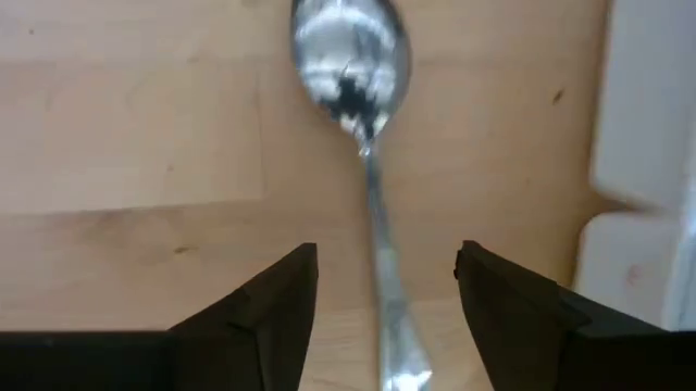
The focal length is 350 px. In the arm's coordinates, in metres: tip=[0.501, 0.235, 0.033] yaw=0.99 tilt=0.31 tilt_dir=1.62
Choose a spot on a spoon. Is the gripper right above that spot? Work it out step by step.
Spoon: pixel (377, 214)
Where the gripper would land: (357, 235)
Gap right in the picture ~ 0.009 m
Gap up in the picture ~ 0.008 m
Picture right, in the arm's axes = (cos(yaw), sin(yaw)) = (cos(0.99), sin(0.99)) = (0.549, 0.836)
Picture up, in the arm's axes = (-sin(yaw), cos(yaw)) = (-0.836, 0.549)
Move = gap right * picture right + gap up * picture up = 0.009 * (0.549, 0.836) + 0.008 * (-0.836, 0.549) = (-0.002, 0.012) m
Goal = tip + move = (0.501, 0.235) + (-0.002, 0.012) = (0.499, 0.247) m
Length of the move = sqrt((-0.002)**2 + 0.012**2) = 0.012 m
Lined up (within 0.02 m)? 0.012 < 0.02, so yes
